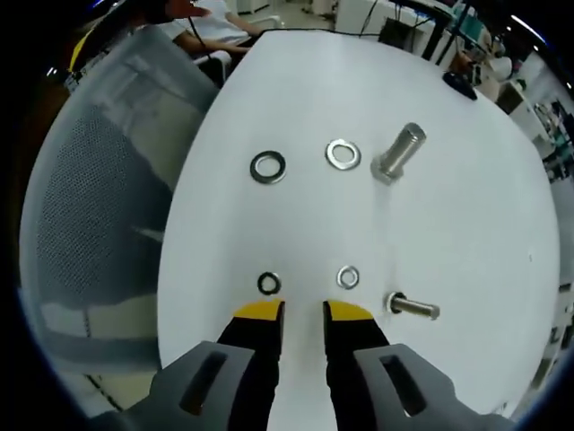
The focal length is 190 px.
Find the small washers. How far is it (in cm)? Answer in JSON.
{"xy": [269, 285], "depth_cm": 14.2}
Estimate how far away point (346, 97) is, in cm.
19.4
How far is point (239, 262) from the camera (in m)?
0.15
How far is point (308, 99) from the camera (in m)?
0.19
